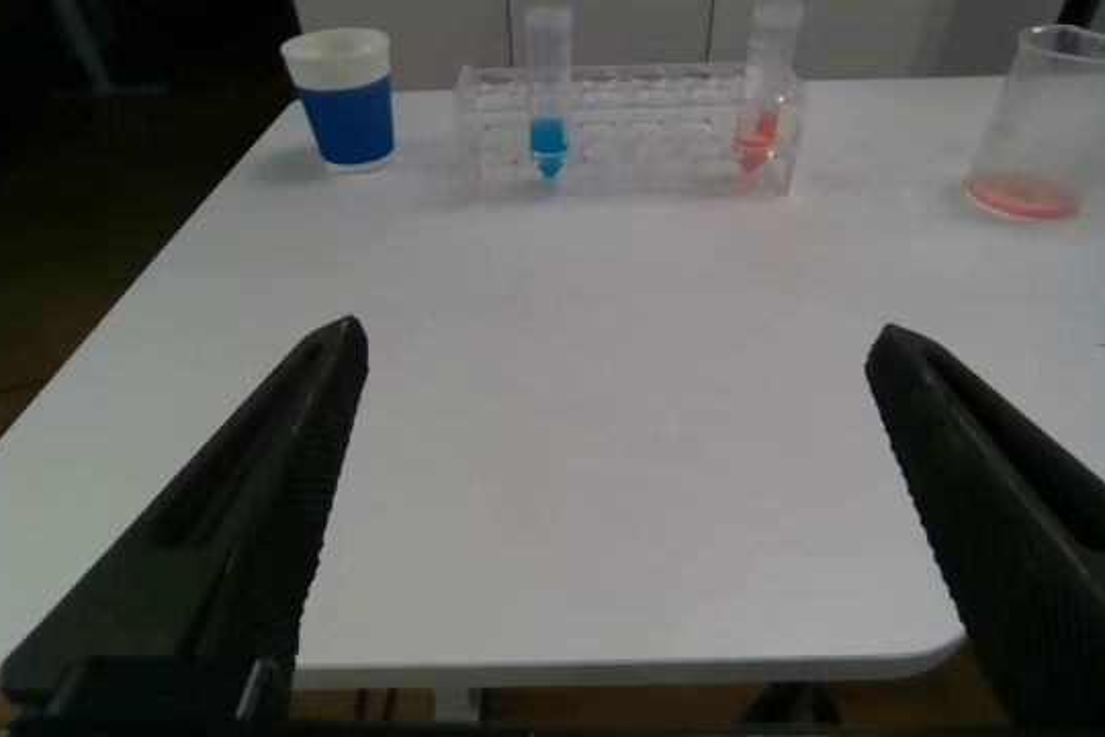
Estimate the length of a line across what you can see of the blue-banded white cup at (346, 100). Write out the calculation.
Actual size ≈ 6.3 cm
Edges: (303, 103), (388, 98)
Apparent size = √((388 − 303)² + (103 − 98)²) = 85 px
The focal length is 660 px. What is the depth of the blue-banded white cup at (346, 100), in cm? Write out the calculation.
Distance = focal length × actual size ÷ apparent size = 660 × 6.3 ÷ 85 = 48.9 cm
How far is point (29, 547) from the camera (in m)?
0.267
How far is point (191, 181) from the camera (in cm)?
228.3
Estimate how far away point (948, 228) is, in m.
0.439
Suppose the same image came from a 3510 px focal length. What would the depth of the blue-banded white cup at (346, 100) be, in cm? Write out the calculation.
Distance = focal length × actual size ÷ apparent size = 3510 × 6.3 ÷ 85 = 260.2 cm
